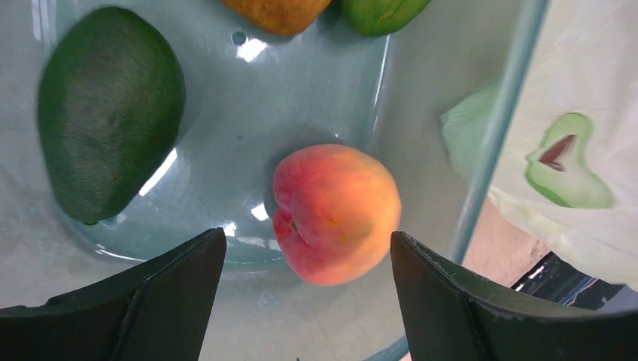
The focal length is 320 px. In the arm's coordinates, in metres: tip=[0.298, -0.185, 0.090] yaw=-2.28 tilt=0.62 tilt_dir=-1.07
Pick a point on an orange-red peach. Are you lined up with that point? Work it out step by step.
Orange-red peach: pixel (336, 214)
Going straight down, the gripper lands at: (300, 224)
Gap right in the picture ≈ 0.016 m
Gap up in the picture ≈ 0.007 m
Picture right, in the arm's axes = (cos(yaw), sin(yaw)) = (cos(-2.28), sin(-2.28)) = (-0.651, -0.759)
Picture up, in the arm's axes = (-sin(yaw), cos(yaw)) = (0.759, -0.651)
Move = gap right · picture right + gap up · picture up = 0.016 · (-0.651, -0.759) + 0.007 · (0.759, -0.651) = (-0.005, -0.017) m
New position = tip + move = (0.298, -0.185) + (-0.005, -0.017) = (0.293, -0.202) m
Distance to move = √((-0.005)² + (-0.017)²) = 0.018 m
Lined up (within 0.02 m)? 0.018 < 0.02, so yes
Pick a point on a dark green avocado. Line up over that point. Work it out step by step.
Dark green avocado: pixel (109, 113)
Going straight down, the gripper lands at: (300, 224)
Gap right in the picture ≈ -0.078 m
Gap up in the picture ≈ 0.054 m
Picture right, in the arm's axes = (cos(yaw), sin(yaw)) = (cos(-2.28), sin(-2.28)) = (-0.651, -0.759)
Picture up, in the arm's axes = (-sin(yaw), cos(yaw)) = (0.759, -0.651)
Move = gap right · picture right + gap up · picture up = -0.078 · (-0.651, -0.759) + 0.054 · (0.759, -0.651) = (0.092, 0.024) m
New position = tip + move = (0.298, -0.185) + (0.092, 0.024) = (0.390, -0.161) m
Distance to move = √(0.092² + 0.024²) = 0.095 m
Lined up already (within 0.02 m)? 0.095 ≥ 0.02, so no
